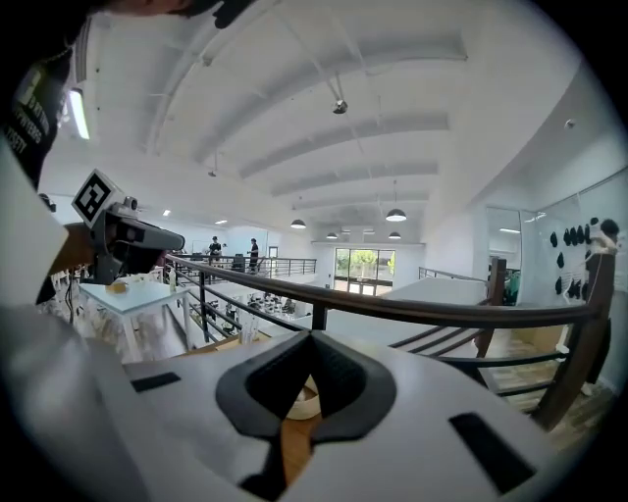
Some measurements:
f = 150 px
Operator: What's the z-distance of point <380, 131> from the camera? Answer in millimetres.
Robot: Maybe 2276 millimetres.
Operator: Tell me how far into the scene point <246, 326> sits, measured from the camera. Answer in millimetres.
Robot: It's roughly 534 millimetres from the lens.
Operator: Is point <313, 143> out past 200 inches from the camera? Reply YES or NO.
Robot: NO
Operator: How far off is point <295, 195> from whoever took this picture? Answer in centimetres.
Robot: That's 523.9 centimetres.
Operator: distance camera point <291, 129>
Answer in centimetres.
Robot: The camera is 249.4 centimetres from point <291, 129>.
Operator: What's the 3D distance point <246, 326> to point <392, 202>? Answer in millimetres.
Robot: ~5555 millimetres
